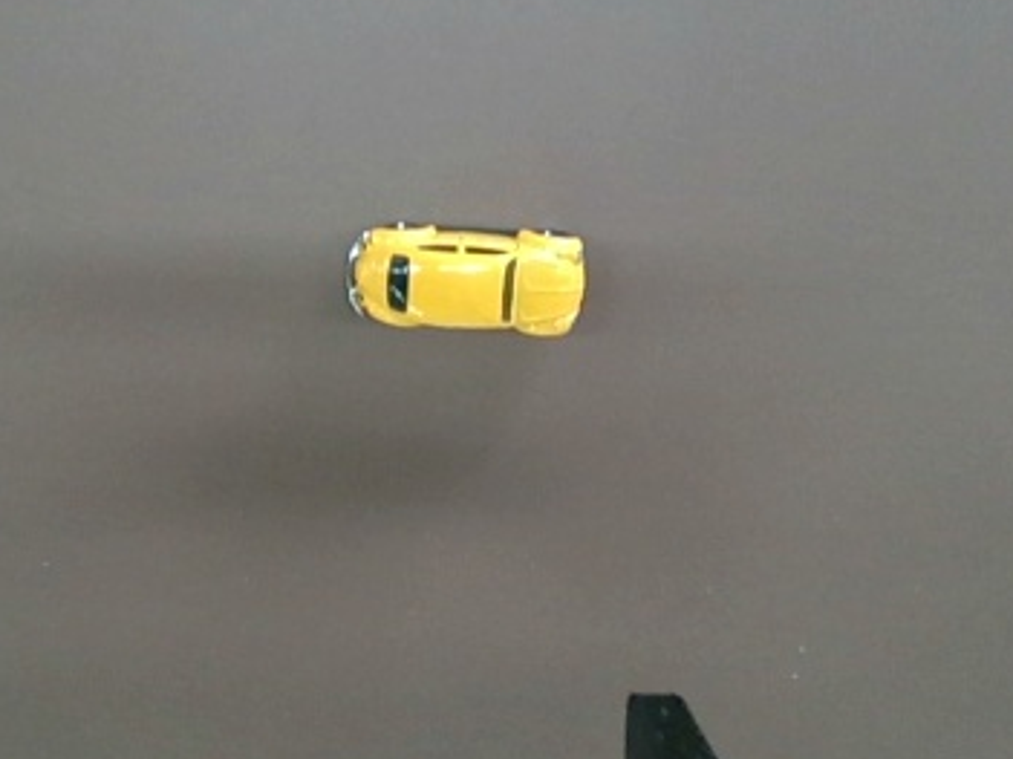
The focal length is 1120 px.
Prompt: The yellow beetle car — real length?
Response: Roughly 10.9 centimetres at its longest.

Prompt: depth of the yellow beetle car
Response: Maybe 50.3 centimetres.

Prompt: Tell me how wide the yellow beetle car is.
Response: I'd estimate 4.5 centimetres.

